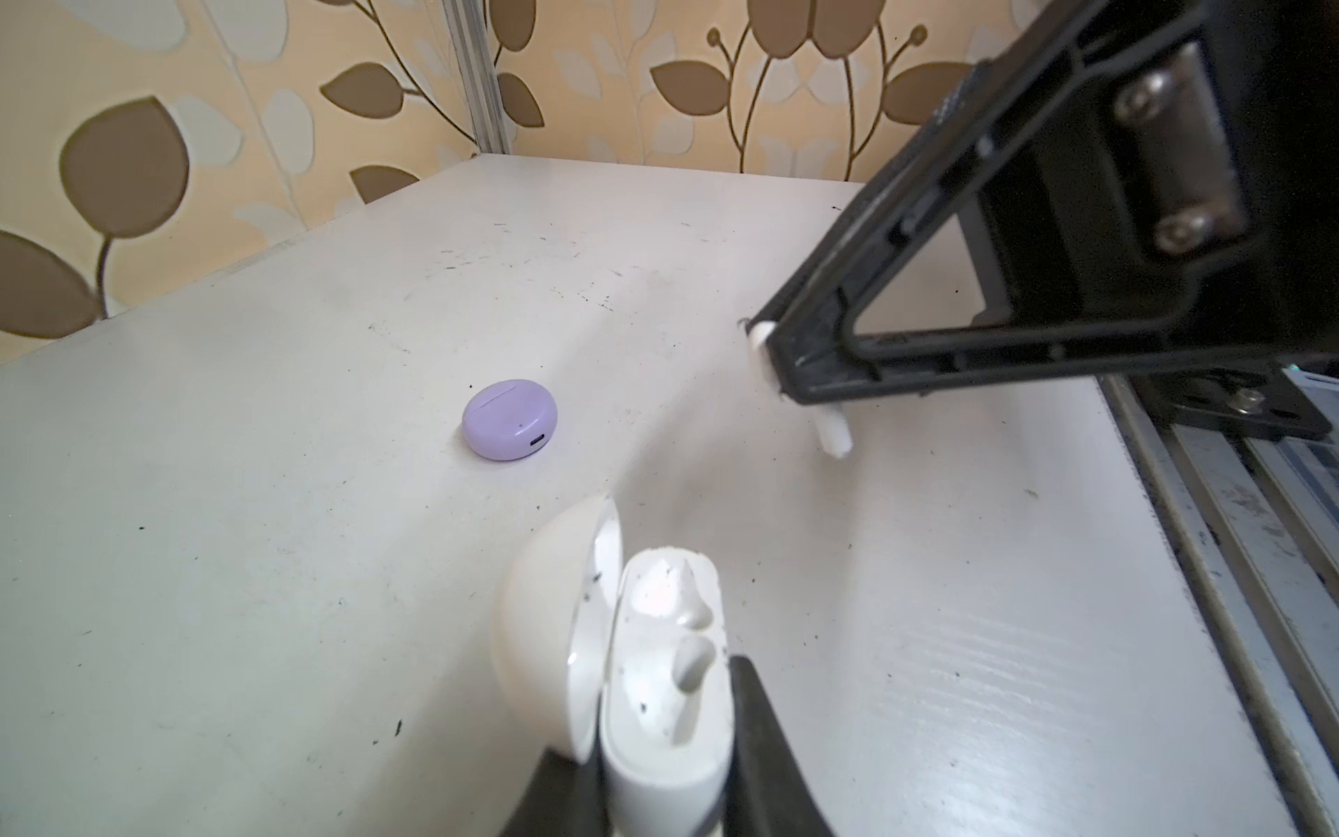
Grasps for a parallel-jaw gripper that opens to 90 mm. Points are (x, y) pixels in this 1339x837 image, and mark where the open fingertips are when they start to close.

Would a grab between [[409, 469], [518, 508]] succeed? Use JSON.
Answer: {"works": false, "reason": "misses"}

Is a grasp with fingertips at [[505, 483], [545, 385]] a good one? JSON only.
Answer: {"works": true}

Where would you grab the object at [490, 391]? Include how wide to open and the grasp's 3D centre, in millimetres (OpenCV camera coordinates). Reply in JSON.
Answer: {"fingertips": [[447, 452], [576, 408]], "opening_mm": 71, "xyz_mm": [-85, 7, 257]}

